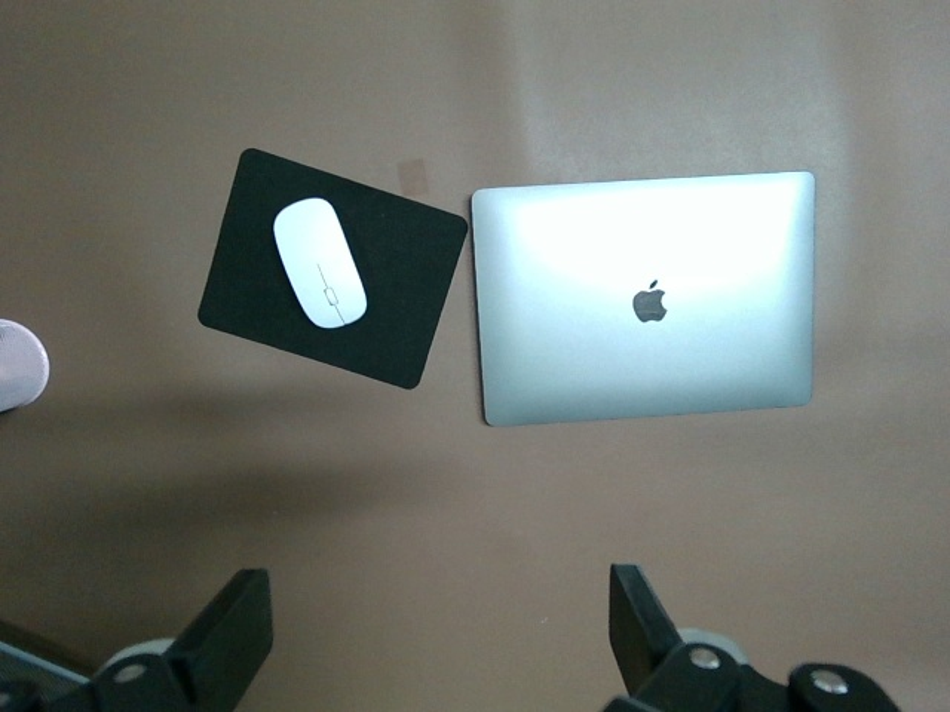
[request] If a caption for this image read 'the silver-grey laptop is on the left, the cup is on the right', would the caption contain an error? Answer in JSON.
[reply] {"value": "yes"}
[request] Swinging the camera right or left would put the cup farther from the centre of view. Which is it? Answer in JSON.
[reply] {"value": "right"}
